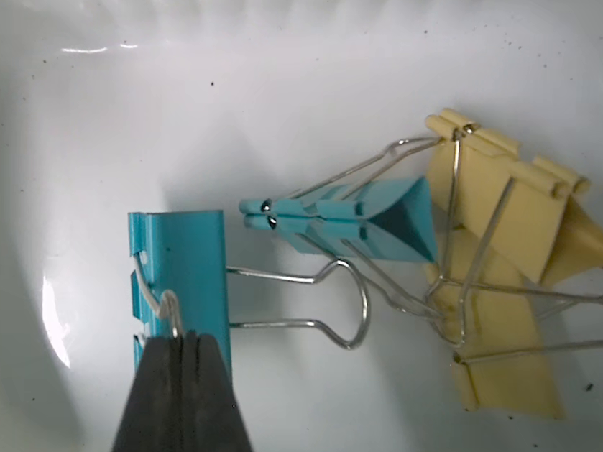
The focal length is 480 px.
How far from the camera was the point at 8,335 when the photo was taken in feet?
0.511

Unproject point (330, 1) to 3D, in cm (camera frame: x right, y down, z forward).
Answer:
(0.9, -6.9, 16.1)

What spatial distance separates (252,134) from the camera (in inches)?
6.65

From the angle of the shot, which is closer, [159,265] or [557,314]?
[159,265]

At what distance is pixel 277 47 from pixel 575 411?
0.442ft

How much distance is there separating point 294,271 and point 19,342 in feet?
0.321

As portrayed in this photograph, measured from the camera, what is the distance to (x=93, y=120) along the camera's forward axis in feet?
0.534

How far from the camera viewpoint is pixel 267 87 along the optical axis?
0.170 m

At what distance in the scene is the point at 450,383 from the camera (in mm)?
169

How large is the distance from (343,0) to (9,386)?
6.53 inches

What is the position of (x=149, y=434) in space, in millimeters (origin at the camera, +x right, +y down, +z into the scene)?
(-21, 27, 68)

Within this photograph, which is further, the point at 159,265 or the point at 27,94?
the point at 27,94

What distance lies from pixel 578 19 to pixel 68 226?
175mm

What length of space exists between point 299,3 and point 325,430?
127mm

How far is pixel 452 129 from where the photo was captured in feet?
0.538

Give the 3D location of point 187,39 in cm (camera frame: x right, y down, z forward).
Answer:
(-4.1, -6.3, 16.5)

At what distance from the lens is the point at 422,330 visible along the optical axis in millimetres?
170

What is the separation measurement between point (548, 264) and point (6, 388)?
16.6 centimetres

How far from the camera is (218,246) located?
14.6 cm

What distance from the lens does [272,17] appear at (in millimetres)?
163
